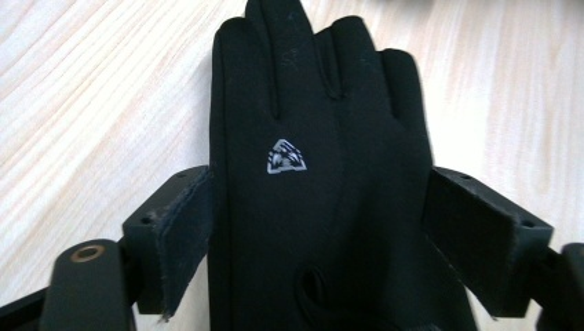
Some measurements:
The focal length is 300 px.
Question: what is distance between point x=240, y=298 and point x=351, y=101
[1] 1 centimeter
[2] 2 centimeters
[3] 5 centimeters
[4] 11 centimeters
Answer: 4

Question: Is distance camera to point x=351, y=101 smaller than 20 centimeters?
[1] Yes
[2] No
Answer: 1

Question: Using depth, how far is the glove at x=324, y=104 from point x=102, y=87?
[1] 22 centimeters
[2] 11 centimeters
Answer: 2

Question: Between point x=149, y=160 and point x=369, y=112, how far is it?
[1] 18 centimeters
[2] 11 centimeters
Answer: 2

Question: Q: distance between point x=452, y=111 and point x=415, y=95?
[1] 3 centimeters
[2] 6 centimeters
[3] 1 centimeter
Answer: 1

